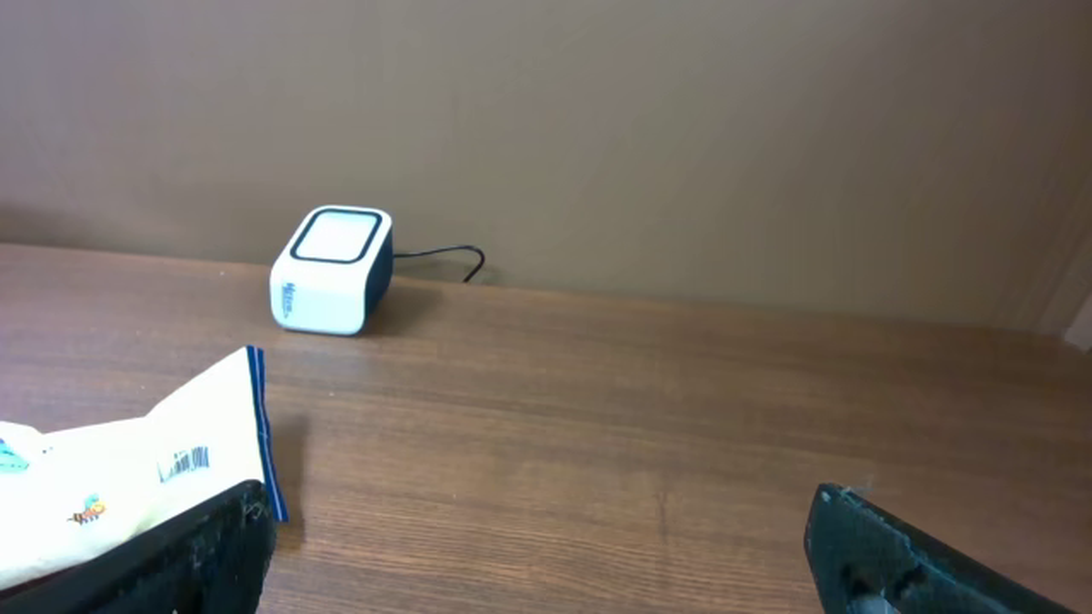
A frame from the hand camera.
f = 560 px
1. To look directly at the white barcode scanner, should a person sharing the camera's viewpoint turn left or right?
Left.
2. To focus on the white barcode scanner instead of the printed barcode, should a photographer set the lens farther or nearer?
Farther.
